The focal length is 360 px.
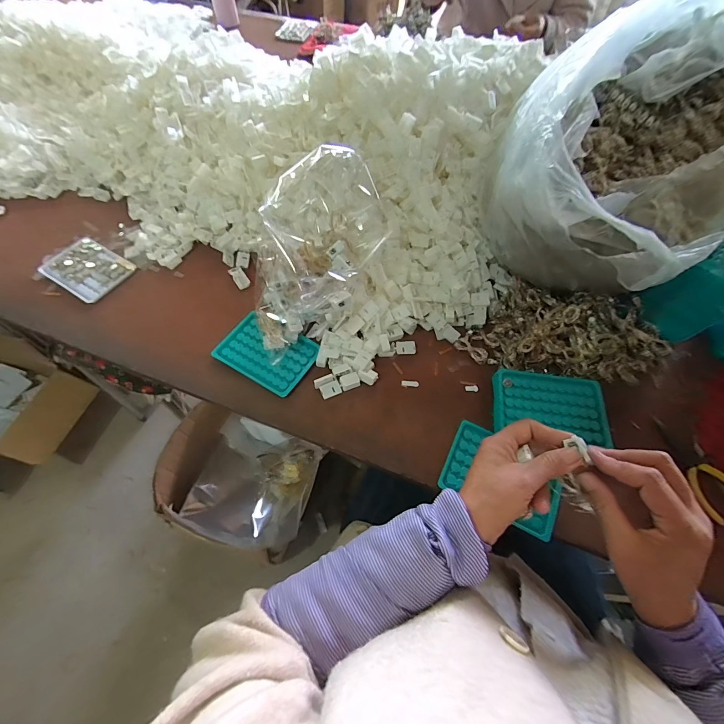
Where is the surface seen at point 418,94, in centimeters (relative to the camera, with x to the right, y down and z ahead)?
(8.4, -39.8, 53.3)

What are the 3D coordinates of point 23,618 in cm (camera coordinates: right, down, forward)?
(-88.4, 67.1, 93.7)

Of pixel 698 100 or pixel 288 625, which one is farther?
pixel 698 100

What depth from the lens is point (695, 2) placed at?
1.364 feet

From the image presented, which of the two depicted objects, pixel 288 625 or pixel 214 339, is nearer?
pixel 288 625

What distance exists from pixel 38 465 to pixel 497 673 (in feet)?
4.490

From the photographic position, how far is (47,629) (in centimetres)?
93.7

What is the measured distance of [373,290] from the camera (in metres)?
0.545

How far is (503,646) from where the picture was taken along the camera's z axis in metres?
0.261

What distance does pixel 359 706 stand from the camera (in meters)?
0.187

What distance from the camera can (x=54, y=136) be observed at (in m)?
0.714

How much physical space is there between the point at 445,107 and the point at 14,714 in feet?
5.219

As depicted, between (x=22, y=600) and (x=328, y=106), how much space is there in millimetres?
1395

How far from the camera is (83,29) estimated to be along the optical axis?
0.799 m

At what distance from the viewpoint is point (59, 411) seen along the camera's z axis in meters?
1.105

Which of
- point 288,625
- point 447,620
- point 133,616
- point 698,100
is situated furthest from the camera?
point 133,616

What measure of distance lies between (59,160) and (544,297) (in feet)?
3.046

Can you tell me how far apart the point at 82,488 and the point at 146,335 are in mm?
931

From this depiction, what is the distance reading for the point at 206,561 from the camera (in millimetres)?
1067

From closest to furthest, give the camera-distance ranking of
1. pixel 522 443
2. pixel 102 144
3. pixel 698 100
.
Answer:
pixel 522 443 < pixel 698 100 < pixel 102 144

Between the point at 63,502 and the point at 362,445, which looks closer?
the point at 362,445

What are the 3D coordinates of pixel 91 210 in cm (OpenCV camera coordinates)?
(-51.5, -28.8, 68.2)

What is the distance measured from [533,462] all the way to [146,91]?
0.909 metres
